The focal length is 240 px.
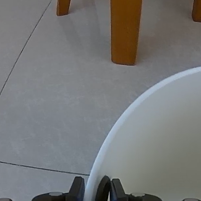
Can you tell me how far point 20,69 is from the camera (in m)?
0.568

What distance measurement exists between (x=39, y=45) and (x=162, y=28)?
0.338 meters

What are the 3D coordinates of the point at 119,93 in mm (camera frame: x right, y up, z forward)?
(40, 15, 506)

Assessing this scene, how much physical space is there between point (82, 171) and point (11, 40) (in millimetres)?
439

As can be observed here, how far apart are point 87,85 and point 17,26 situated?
340 millimetres

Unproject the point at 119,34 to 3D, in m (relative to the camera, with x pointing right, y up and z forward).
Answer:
(0.040, 0.140, 0.503)

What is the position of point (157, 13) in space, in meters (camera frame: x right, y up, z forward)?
(0.170, 0.266, 0.698)

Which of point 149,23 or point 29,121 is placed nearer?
point 29,121

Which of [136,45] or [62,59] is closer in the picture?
[136,45]

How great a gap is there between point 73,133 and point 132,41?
9.12 inches

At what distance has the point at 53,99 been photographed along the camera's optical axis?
50.3cm

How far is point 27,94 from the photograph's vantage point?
516 millimetres

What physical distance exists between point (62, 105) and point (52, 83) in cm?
6.6

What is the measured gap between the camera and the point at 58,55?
1.936ft

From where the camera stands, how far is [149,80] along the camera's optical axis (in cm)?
52.7

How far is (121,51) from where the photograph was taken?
1.752 ft

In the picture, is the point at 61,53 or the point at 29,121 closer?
the point at 29,121

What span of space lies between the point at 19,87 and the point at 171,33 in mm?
419

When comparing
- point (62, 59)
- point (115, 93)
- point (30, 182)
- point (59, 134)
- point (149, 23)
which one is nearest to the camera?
point (30, 182)

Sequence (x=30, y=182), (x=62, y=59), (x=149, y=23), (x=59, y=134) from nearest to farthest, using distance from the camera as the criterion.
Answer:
(x=30, y=182), (x=59, y=134), (x=62, y=59), (x=149, y=23)

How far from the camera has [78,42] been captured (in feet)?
2.024

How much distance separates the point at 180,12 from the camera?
0.706 meters

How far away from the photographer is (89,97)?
1.648 ft
